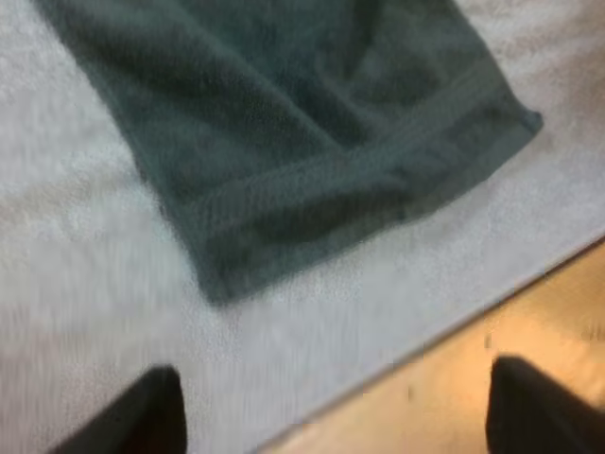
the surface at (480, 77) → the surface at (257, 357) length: 0.260 m
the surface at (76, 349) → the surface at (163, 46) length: 0.184 m
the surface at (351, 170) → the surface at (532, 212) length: 0.143 m
